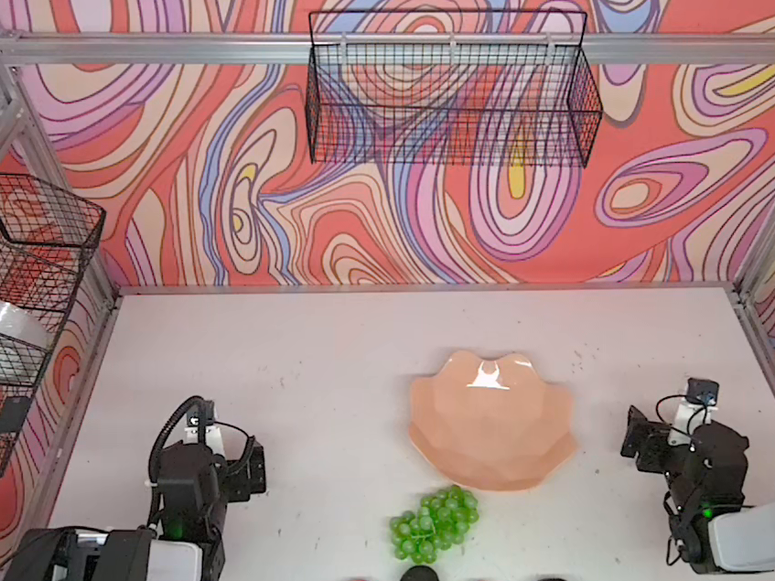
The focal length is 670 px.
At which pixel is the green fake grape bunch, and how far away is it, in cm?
(443, 518), 89.1 cm
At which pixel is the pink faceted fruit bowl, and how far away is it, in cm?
(495, 424), 104.0 cm
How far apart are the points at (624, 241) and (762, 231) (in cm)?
25.2
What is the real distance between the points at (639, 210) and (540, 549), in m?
0.614
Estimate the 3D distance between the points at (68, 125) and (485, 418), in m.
0.776
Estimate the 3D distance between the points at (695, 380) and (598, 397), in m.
0.262
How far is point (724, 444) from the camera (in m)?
0.768
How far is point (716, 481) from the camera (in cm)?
75.3
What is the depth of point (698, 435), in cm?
78.0
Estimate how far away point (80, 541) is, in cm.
53.0
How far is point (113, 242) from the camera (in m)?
1.181
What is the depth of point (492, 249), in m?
1.227
